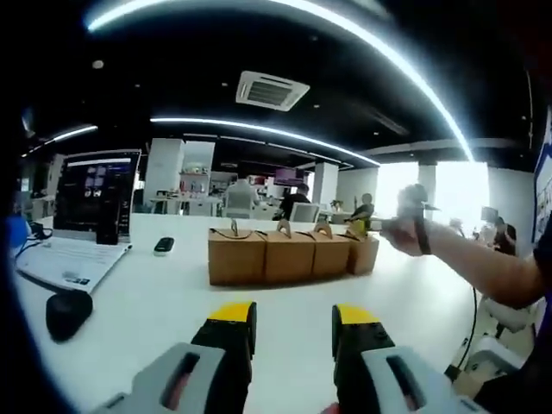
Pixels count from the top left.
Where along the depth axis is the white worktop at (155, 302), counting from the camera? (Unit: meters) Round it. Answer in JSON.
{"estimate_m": 0.19}
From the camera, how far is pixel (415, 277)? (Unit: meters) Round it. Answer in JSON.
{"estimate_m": 0.40}
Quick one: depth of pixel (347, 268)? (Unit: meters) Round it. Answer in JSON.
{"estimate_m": 0.42}
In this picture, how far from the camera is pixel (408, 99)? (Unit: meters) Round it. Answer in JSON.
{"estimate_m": 1.86}
